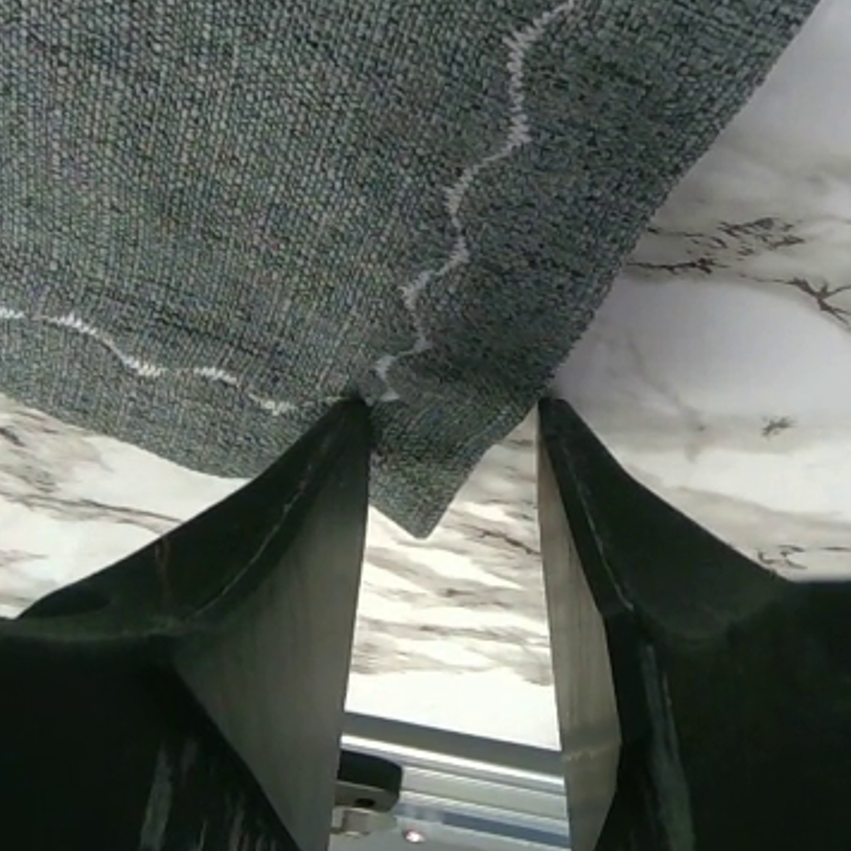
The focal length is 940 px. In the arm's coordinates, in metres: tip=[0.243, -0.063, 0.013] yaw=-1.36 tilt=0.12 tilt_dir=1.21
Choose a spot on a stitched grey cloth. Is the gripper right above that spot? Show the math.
Stitched grey cloth: pixel (199, 82)
Spot straight below the gripper: (451, 417)
Gap right in the image ≈ -0.027 m
Gap up in the image ≈ 0.061 m
Image right, in the arm's axes = (cos(yaw), sin(yaw)) = (cos(-1.36), sin(-1.36)) = (0.209, -0.978)
Image up, in the arm's axes = (-sin(yaw), cos(yaw)) = (0.978, 0.209)
Move = gap right · image right + gap up · image up = -0.027 · (0.209, -0.978) + 0.061 · (0.978, 0.209) = (0.054, 0.039) m
Target = tip + move = (0.243, -0.063) + (0.054, 0.039) = (0.297, -0.024) m
Length of the move = √(0.054² + 0.039²) = 0.067 m
Lined up (within 0.02 m)? 0.067 ≥ 0.02, so no
